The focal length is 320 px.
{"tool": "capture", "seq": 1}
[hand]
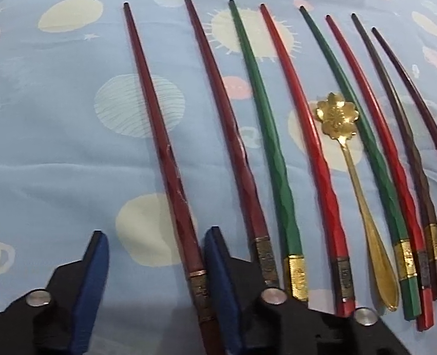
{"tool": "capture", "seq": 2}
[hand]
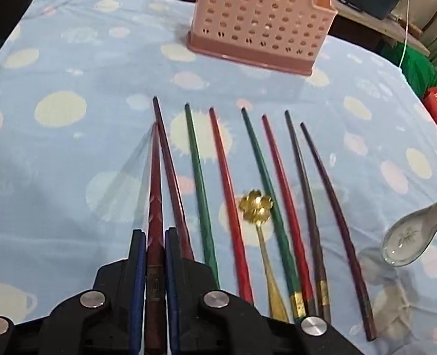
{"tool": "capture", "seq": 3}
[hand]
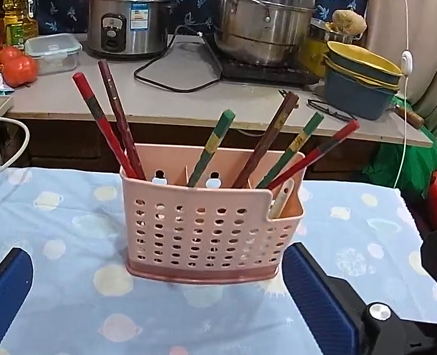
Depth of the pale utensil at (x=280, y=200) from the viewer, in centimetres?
36.0
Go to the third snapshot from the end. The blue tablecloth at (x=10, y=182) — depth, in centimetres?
12.6
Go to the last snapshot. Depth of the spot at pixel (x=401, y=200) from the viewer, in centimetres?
56.4
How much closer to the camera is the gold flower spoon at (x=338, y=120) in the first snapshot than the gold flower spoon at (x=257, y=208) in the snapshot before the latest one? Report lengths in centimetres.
8.4
